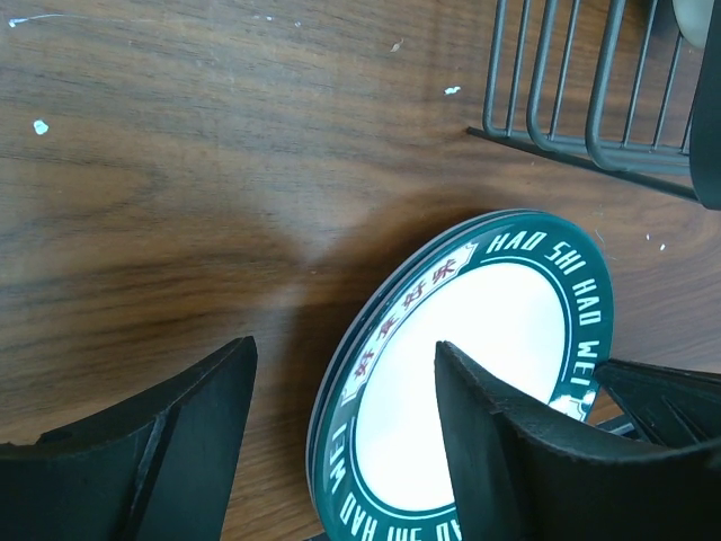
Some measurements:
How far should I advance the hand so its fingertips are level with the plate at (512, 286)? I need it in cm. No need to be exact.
7

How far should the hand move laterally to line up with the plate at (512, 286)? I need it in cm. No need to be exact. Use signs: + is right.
9

